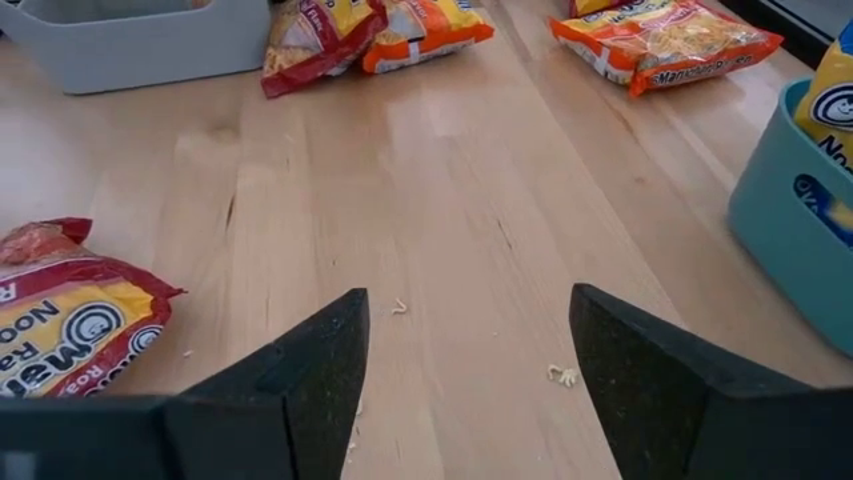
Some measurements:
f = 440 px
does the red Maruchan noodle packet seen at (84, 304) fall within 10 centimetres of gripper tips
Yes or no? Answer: No.
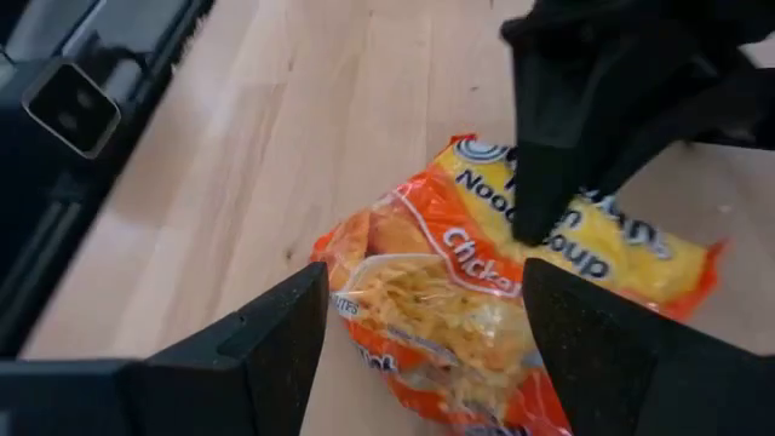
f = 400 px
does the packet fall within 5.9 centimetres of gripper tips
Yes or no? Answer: Yes.
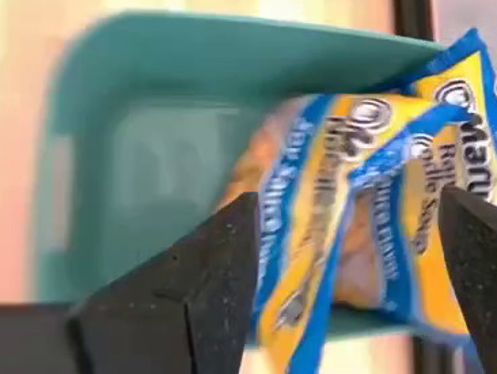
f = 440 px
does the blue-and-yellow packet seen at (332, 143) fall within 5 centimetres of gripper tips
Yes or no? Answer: No.
